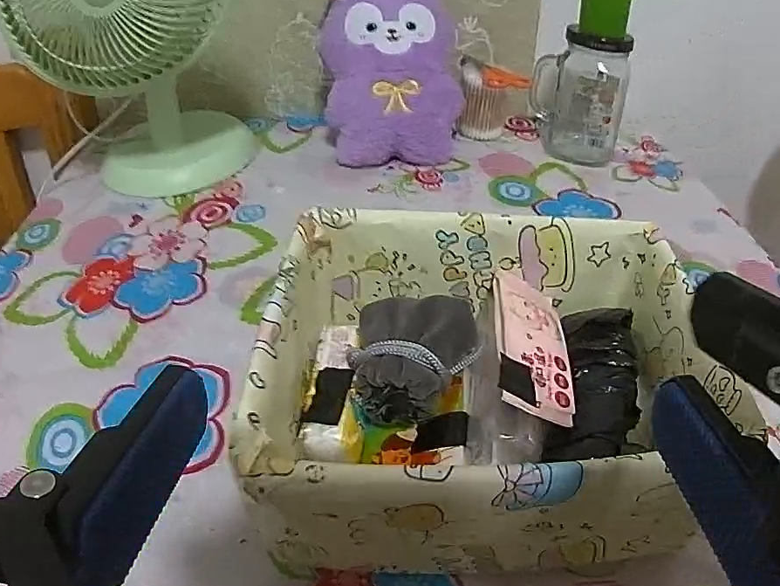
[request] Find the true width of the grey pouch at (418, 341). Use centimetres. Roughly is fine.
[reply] About 6 cm.
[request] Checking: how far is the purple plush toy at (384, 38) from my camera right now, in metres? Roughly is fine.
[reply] 0.51 m, roughly.
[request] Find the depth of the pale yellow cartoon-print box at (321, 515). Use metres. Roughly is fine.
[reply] 0.16 m or so.
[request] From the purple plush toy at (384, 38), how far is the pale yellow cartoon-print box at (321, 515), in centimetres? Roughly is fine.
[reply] That's roughly 45 cm.
